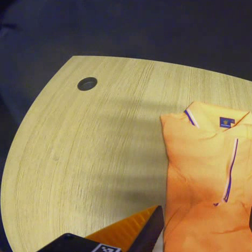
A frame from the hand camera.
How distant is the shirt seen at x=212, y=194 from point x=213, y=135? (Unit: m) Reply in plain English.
It comes to 0.146m.
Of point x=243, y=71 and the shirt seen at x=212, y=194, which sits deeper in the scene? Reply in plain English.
Point x=243, y=71 is further away.
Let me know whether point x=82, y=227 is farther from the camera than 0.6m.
No
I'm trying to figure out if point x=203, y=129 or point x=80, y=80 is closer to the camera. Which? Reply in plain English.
Point x=203, y=129 is closest.
